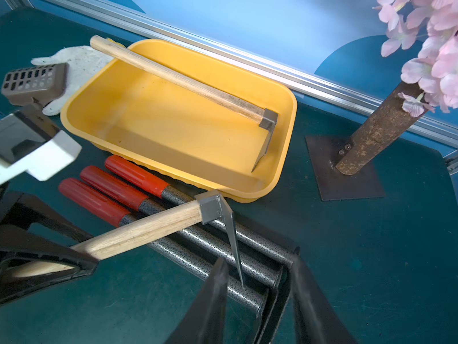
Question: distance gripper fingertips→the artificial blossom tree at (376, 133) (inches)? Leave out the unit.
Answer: 11.7

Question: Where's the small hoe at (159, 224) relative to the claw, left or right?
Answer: left

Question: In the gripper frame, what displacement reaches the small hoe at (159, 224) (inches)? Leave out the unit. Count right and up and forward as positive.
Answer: (-4.0, -1.9, 3.3)

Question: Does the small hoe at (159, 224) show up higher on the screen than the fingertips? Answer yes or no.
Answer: Yes.

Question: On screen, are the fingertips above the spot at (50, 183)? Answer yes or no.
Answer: No.

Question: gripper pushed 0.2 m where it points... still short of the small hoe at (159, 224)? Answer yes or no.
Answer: No.

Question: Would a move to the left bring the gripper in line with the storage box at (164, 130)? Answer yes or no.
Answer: Yes.

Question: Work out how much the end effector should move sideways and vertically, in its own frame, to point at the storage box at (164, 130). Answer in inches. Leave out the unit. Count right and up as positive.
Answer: (-7.6, -1.2)

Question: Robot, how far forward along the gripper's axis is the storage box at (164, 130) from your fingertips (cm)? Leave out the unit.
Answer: 32.0

